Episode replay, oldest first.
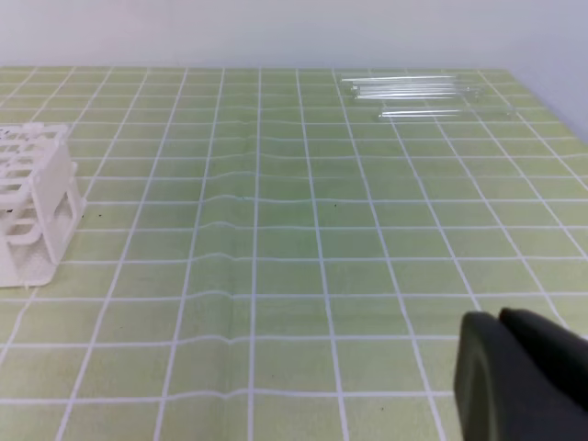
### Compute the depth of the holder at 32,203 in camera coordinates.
35.2 cm

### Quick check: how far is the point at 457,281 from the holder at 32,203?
27.9 cm

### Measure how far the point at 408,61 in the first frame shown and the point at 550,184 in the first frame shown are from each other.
30.8 cm

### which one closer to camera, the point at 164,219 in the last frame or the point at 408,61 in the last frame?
The point at 164,219 in the last frame

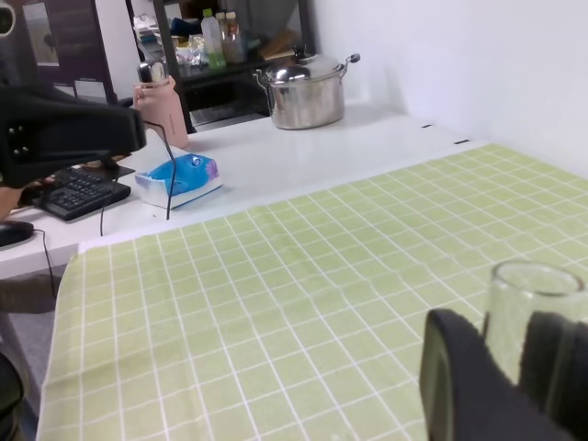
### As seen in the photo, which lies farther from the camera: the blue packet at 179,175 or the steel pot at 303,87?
The steel pot

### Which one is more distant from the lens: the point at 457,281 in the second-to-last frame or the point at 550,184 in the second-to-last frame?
The point at 550,184 in the second-to-last frame

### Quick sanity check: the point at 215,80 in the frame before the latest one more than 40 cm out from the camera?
Yes

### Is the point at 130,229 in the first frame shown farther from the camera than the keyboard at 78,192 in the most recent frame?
No

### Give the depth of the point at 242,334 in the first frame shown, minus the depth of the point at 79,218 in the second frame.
-74.8 cm

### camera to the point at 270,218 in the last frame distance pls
94.1 cm

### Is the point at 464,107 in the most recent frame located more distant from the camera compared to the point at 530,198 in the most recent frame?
Yes

